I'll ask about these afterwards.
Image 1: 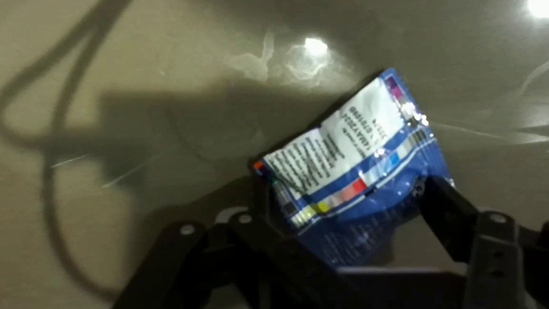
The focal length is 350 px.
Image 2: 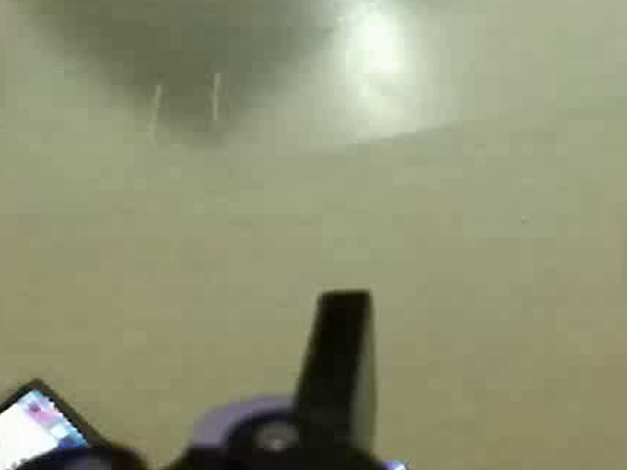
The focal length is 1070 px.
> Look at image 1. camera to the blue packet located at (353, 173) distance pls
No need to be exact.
154 millimeters.
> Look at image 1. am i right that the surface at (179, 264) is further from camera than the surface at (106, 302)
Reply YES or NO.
NO.
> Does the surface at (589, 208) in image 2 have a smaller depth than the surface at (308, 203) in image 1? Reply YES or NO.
NO.
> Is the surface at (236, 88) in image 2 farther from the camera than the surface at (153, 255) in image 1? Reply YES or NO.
YES.
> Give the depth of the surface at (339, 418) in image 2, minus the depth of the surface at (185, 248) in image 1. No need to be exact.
21 millimeters.
